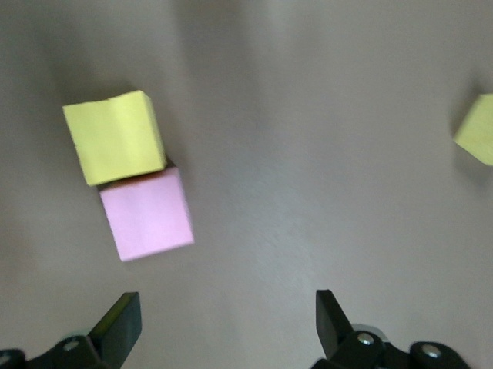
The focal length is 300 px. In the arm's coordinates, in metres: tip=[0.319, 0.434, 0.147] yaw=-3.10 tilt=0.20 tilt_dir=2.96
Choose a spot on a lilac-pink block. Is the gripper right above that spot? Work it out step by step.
Lilac-pink block: at (146, 209)
Where the gripper would land: (207, 219)
Error right in the image ≈ -0.053 m
Error up in the image ≈ 0.028 m
Image right, in the arm's axes = (cos(yaw), sin(yaw)) = (cos(-3.10), sin(-3.10)) = (-0.999, -0.042)
Image up, in the arm's axes = (-sin(yaw), cos(yaw)) = (0.042, -0.999)
Move = error right * image right + error up * image up = -0.053 * (-0.999, -0.042) + 0.028 * (0.042, -0.999) = (0.054, -0.026) m
Goal = tip + move = (0.319, 0.434) + (0.054, -0.026) = (0.373, 0.408) m
Length of the move = sqrt(0.054^2 + (-0.026)^2) = 0.060 m
Lined up (within 0.02 m)? 0.060 >= 0.02, so no
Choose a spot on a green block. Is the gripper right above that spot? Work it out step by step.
Green block: at (113, 131)
Where the gripper would land: (207, 219)
Error right in the image ≈ -0.073 m
Error up in the image ≈ 0.091 m
Image right, in the arm's axes = (cos(yaw), sin(yaw)) = (cos(-3.10), sin(-3.10)) = (-0.999, -0.042)
Image up, in the arm's axes = (-sin(yaw), cos(yaw)) = (0.042, -0.999)
Move = error right * image right + error up * image up = -0.073 * (-0.999, -0.042) + 0.091 * (0.042, -0.999) = (0.077, -0.088) m
Goal = tip + move = (0.319, 0.434) + (0.077, -0.088) = (0.396, 0.346) m
Length of the move = sqrt(0.077^2 + (-0.088)^2) = 0.117 m
Lined up (within 0.02 m)? 0.117 >= 0.02, so no
